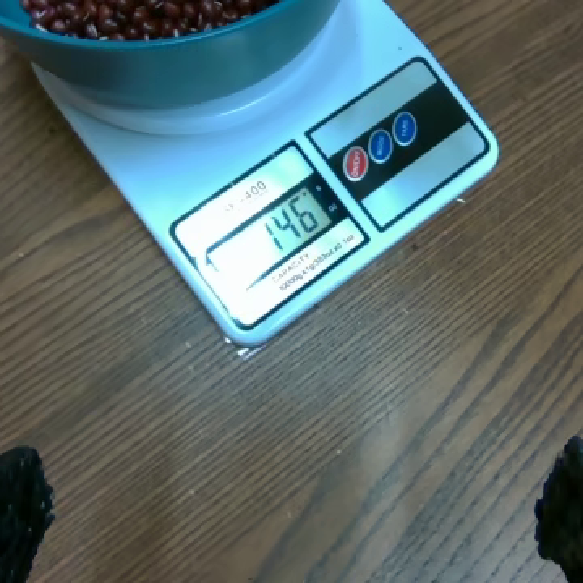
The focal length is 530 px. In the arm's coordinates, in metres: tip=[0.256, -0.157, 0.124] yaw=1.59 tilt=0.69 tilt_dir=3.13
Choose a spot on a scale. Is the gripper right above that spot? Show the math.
Scale: at (410, 120)
Where the gripper would land: (295, 445)
Offset right in the image ≈ 0.051 m
Offset up in the image ≈ 0.142 m
Image right, in the arm's axes = (cos(yaw), sin(yaw)) = (cos(1.59), sin(1.59)) = (-0.019, 1.000)
Image up, in the arm's axes = (-sin(yaw), cos(yaw)) = (-1.000, -0.019)
Move = offset right × image right + offset up × image up = 0.051 × (-0.019, 1.000) + 0.142 × (-1.000, -0.019) = (-0.143, 0.048) m
Goal = tip + move = (0.256, -0.157) + (-0.143, 0.048) = (0.113, -0.109) m
Length of the move = √((-0.143)² + 0.048²) = 0.151 m
Lined up (within 0.02 m)? 0.151 ≥ 0.02, so no
